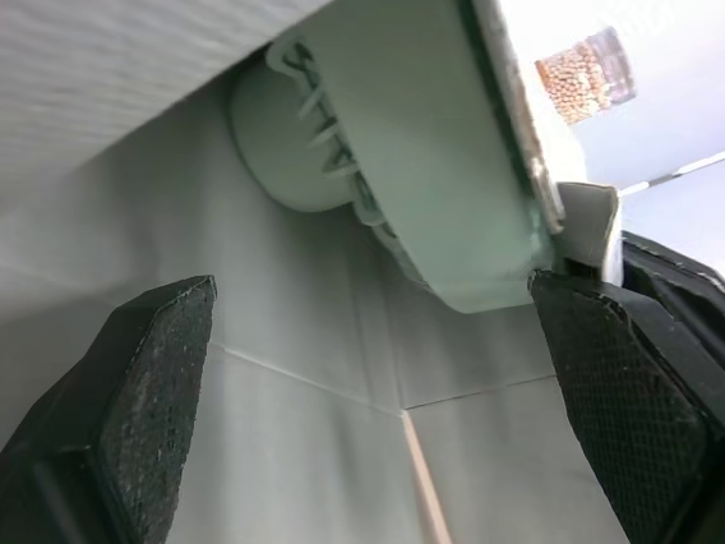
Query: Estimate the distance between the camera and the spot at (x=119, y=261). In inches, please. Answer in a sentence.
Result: The camera's distance to the spot at (x=119, y=261) comes out to 3.9 inches.
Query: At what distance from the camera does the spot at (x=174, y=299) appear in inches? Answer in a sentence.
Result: The camera is separated from the spot at (x=174, y=299) by 3.1 inches.
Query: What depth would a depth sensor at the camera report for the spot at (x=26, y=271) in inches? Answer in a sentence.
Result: From where the picture was taken, the spot at (x=26, y=271) is about 3.2 inches away.
